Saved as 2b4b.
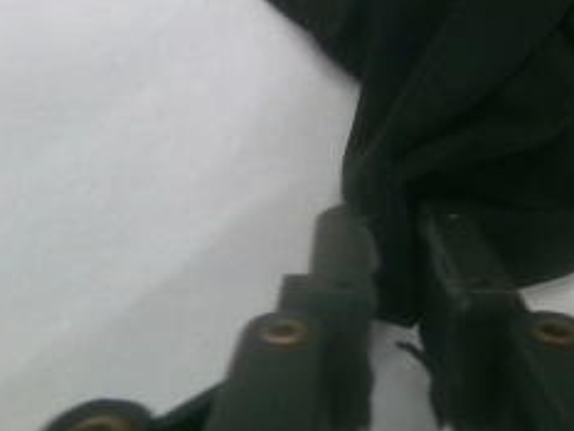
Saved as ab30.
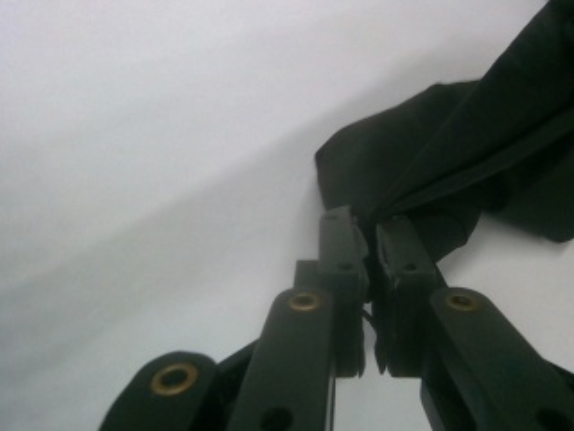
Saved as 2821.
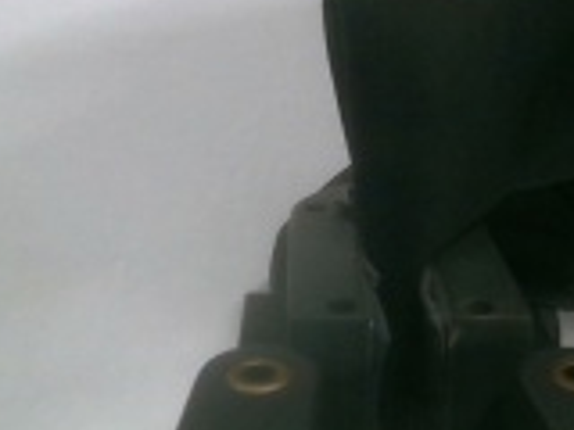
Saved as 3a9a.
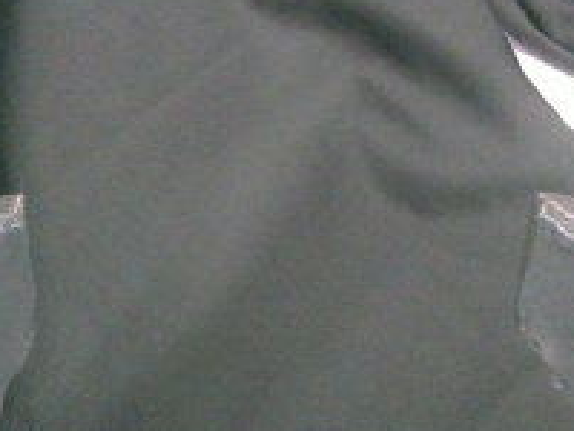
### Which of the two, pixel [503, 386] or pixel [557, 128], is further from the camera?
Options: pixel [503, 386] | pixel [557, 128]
pixel [557, 128]

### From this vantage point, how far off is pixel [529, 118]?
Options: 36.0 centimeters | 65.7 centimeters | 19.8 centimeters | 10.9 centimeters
19.8 centimeters

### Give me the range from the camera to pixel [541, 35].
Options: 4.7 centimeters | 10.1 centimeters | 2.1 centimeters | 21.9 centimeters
21.9 centimeters

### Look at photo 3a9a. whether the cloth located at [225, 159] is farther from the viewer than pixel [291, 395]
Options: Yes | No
Yes

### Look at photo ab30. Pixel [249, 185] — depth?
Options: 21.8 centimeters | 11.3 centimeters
21.8 centimeters

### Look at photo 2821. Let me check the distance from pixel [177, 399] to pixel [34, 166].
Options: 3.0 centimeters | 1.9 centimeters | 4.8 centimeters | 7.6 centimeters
7.6 centimeters

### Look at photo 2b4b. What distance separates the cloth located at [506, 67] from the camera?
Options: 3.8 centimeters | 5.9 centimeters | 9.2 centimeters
9.2 centimeters

